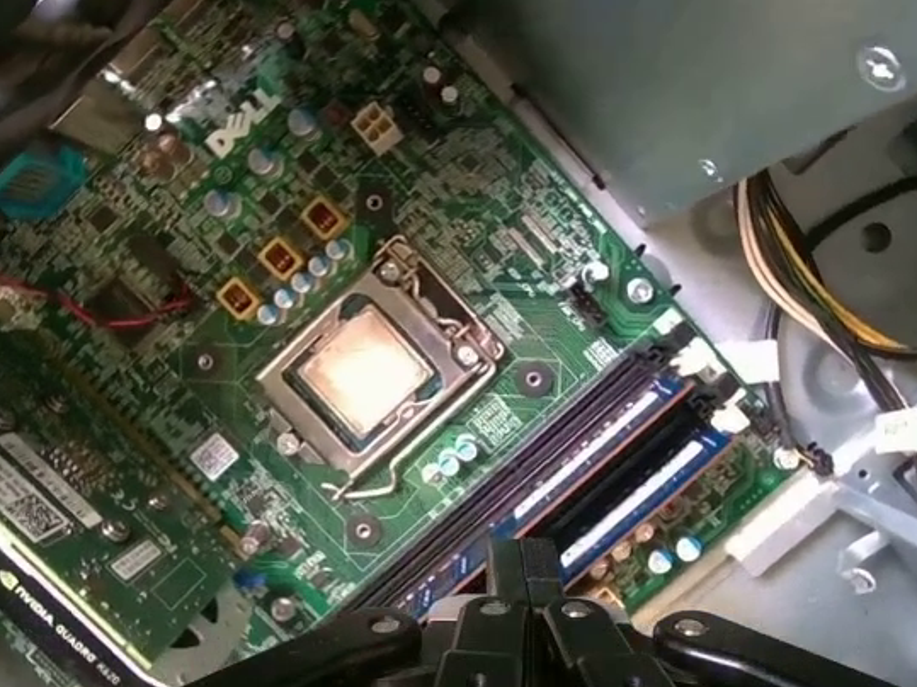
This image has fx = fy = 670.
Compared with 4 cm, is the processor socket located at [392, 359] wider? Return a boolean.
True
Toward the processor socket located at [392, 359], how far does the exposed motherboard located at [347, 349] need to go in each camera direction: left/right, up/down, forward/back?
1.4 cm to the right; 0.3 cm down; 0.0 cm forward.
